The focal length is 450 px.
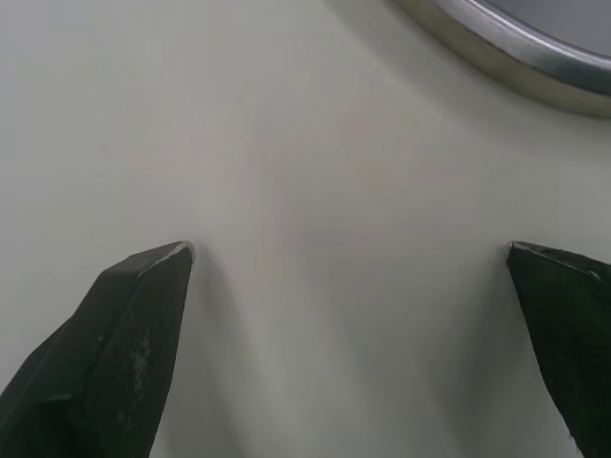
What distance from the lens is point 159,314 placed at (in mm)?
82

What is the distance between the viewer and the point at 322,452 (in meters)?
0.092

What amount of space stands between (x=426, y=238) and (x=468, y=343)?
2.4 cm

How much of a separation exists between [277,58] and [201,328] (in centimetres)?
6.9

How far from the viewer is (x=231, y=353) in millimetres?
98

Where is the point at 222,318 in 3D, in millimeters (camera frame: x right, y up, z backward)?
(-18, -20, -101)

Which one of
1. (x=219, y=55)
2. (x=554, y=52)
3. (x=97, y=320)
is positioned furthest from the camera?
(x=219, y=55)

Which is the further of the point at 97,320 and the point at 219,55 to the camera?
the point at 219,55

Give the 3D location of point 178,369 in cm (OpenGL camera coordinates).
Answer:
(-2.7, -3.0, -9.8)

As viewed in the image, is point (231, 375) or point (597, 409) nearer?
point (597, 409)

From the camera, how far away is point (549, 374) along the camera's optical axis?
0.266ft

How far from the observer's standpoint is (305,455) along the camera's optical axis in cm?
9.2

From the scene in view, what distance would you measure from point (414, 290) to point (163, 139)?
70mm

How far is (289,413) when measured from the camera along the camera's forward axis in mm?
94

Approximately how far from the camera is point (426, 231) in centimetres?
10.0

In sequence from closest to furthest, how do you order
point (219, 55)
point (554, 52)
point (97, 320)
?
point (97, 320) → point (554, 52) → point (219, 55)

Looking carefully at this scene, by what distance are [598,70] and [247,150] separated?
0.079 metres

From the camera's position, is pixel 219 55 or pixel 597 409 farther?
pixel 219 55

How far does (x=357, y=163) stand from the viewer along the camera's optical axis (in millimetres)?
106

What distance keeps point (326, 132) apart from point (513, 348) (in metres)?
0.063

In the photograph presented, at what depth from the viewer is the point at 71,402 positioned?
5.6cm

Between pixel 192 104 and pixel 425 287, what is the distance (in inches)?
2.84

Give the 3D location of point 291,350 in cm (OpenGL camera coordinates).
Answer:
(-0.3, -2.6, -9.7)
